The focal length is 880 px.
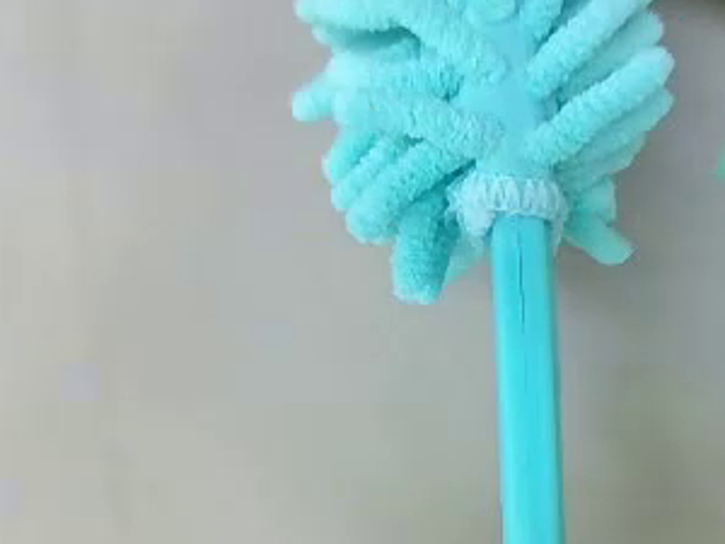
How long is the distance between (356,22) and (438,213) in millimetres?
36

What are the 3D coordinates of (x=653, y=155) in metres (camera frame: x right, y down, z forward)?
(0.087, -0.037, 0.253)

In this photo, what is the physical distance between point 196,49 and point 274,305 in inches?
3.86

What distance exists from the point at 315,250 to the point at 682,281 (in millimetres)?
119

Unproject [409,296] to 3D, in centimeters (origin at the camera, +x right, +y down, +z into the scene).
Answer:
(0.8, 0.4, 14.8)

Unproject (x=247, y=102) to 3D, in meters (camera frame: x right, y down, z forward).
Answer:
(-0.041, -0.059, 0.300)

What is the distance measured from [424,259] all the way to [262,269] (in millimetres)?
158

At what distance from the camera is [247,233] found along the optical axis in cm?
29.9

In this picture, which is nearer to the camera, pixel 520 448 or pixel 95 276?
pixel 520 448

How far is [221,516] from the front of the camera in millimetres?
302

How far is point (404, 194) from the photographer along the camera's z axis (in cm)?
14.2

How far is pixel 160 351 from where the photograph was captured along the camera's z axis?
0.311 m

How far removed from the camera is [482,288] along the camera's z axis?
0.271m

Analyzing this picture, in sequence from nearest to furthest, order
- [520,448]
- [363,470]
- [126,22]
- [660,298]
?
[520,448], [660,298], [363,470], [126,22]

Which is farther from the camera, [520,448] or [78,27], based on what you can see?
[78,27]

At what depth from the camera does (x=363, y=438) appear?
0.930ft

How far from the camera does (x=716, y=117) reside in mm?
247

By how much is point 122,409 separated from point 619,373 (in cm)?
18.0

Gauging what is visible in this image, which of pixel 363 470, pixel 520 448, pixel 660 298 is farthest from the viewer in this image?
pixel 363 470

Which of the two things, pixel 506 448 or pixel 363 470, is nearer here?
pixel 506 448

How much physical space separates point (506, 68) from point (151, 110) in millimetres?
206

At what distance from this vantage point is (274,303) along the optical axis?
29.5 cm

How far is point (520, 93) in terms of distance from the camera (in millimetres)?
136
